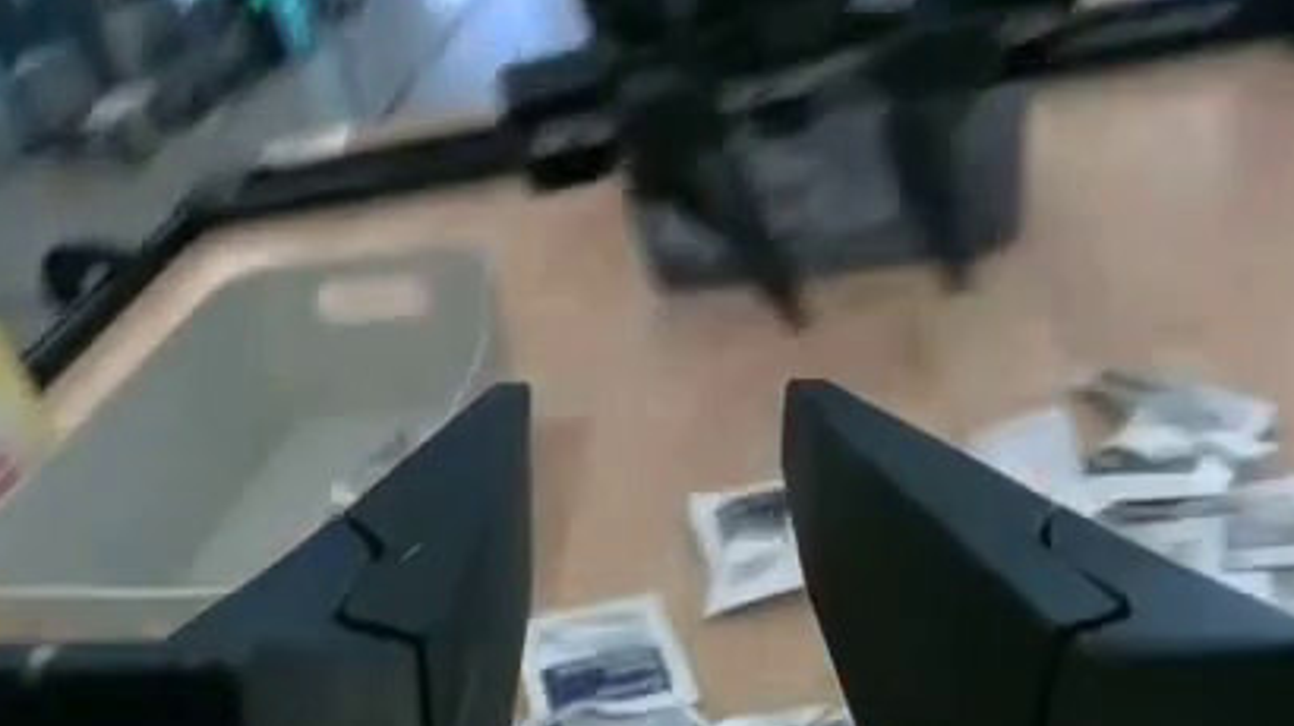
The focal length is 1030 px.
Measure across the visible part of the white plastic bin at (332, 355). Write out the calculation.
Actual size ≈ 20.8 cm
Opposite edges: (3, 625), (457, 252)
Size in the image = √((457 - 3)² + (625 - 252)²) = 588 px
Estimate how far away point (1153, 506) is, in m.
0.298
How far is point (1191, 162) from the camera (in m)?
0.484
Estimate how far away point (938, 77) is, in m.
0.295
